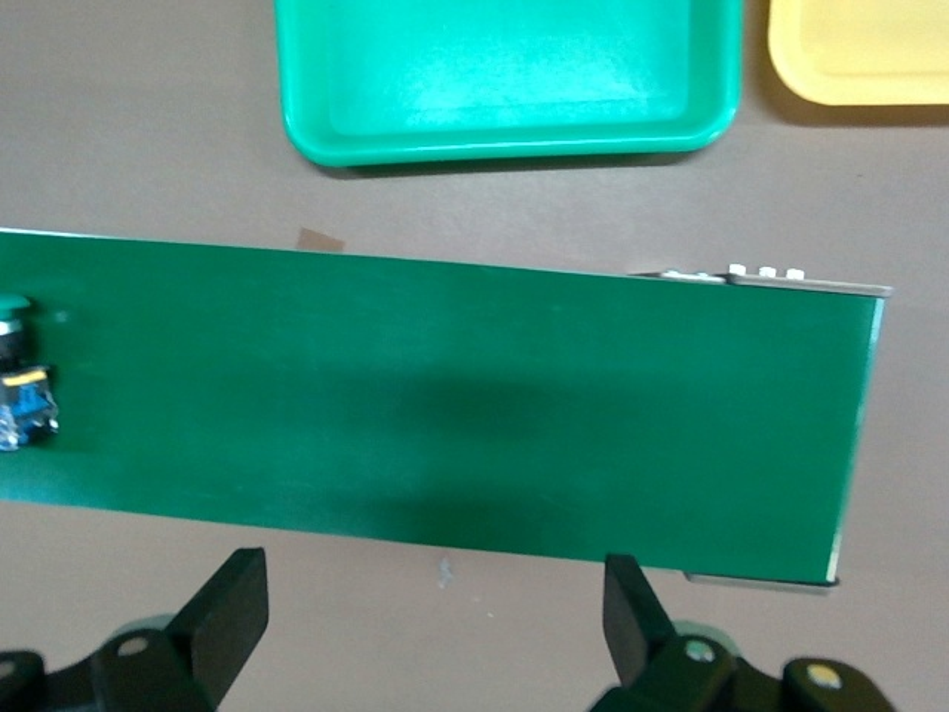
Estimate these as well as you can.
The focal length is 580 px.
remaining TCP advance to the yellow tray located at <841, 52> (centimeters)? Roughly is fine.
18cm ahead.
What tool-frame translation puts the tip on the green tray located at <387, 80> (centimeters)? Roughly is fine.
Estimate: 4cm to the left, 20cm up and 20cm forward.
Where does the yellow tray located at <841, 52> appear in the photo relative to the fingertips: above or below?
In the photo, the yellow tray located at <841, 52> is above the fingertips.
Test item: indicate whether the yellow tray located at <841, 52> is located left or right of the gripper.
Right, I think.
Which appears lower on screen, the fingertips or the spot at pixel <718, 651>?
In the photo, the spot at pixel <718, 651> appears lower than the fingertips.
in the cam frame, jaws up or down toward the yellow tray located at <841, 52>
That's a move up.
